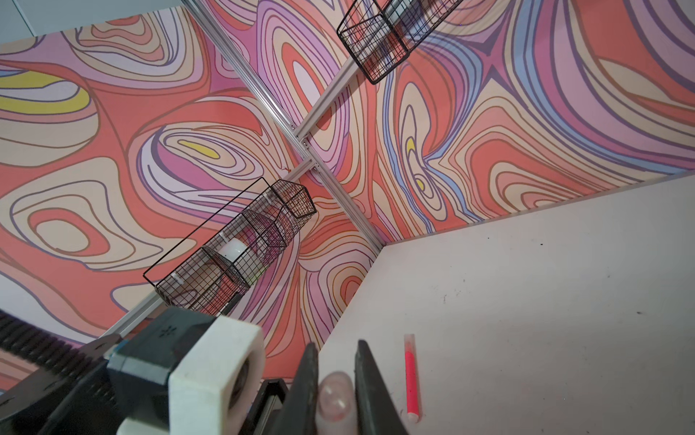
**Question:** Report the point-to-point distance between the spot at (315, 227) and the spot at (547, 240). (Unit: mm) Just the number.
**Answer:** 566

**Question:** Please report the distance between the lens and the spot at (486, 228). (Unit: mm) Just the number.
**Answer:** 543

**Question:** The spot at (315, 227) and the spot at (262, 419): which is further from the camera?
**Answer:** spot at (315, 227)

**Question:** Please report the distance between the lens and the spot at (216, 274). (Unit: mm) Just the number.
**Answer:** 589

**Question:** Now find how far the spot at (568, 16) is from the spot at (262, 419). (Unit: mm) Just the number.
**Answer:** 578

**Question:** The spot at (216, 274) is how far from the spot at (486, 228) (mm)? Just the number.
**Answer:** 637

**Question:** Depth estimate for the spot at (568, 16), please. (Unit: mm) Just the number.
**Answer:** 350

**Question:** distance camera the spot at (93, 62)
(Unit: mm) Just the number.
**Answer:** 580

